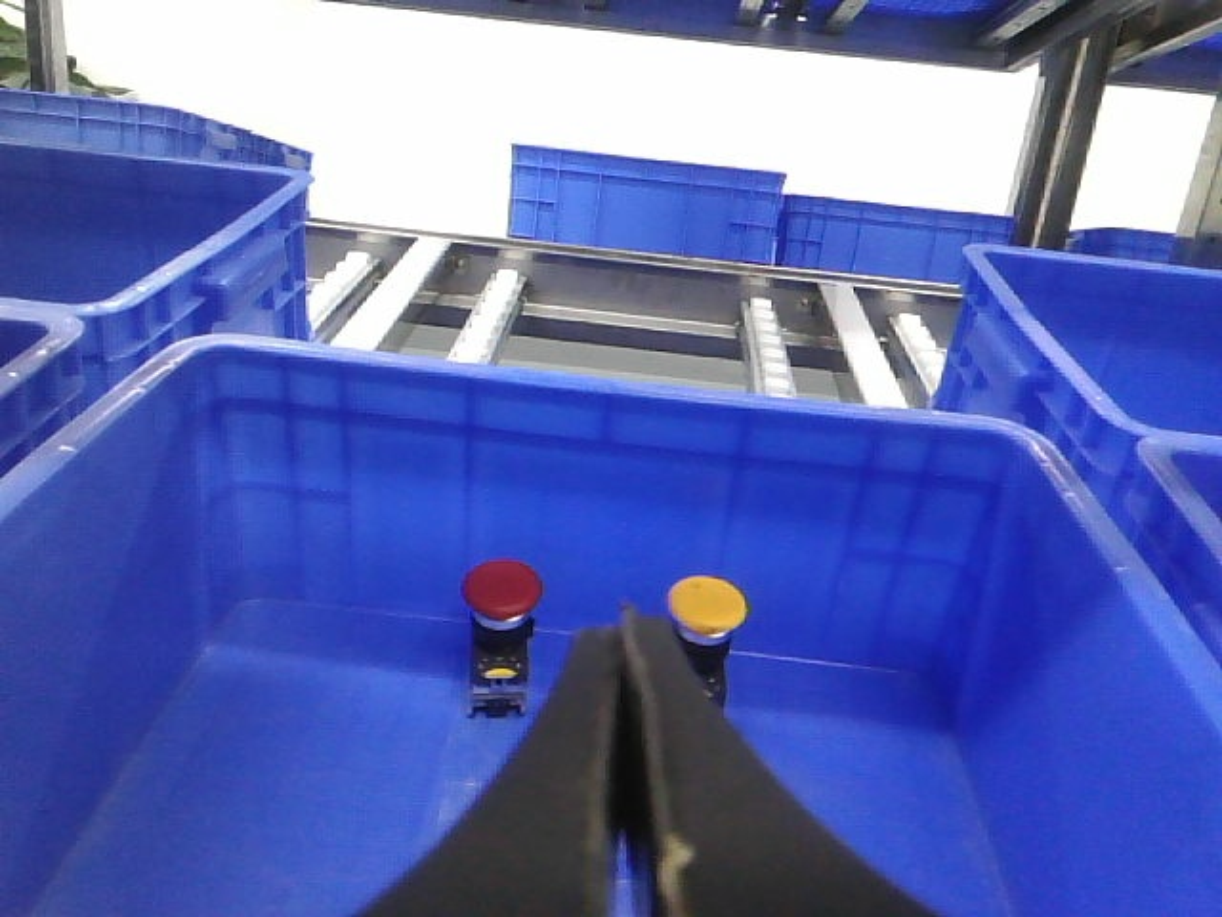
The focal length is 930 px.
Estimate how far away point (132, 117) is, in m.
1.16
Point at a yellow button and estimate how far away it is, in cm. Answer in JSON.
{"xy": [707, 602], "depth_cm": 43.7}
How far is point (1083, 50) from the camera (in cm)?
134.8
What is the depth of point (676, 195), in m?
1.25
